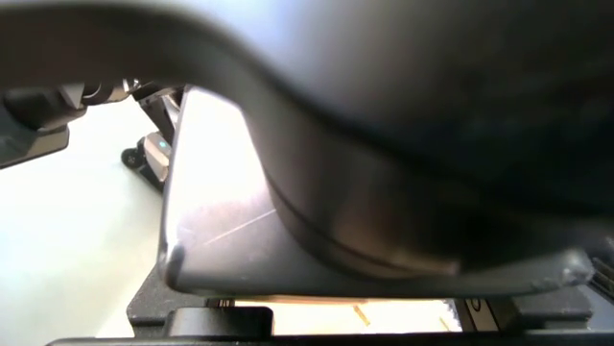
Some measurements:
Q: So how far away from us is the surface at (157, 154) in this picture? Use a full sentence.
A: By my estimate, the surface at (157, 154) is 115.9 centimetres from the camera.
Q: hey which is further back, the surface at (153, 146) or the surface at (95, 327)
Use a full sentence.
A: Comparing how far the surface at (153, 146) and the surface at (95, 327) are from the camera, the farther is the surface at (153, 146).
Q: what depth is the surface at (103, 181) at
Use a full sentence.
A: The range from the camera to the surface at (103, 181) is 109.9 centimetres.
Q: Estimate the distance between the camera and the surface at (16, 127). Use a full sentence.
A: The depth of the surface at (16, 127) is 37.0 centimetres.
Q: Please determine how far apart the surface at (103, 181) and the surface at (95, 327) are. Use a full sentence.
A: The vector from the surface at (103, 181) to the surface at (95, 327) has a length of 47.6 centimetres.
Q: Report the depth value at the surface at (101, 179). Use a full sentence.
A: The surface at (101, 179) has a depth from the camera of 109.5 centimetres.
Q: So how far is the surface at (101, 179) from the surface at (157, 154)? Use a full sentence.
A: As the crow flies, the surface at (101, 179) to the surface at (157, 154) is 20.6 centimetres.
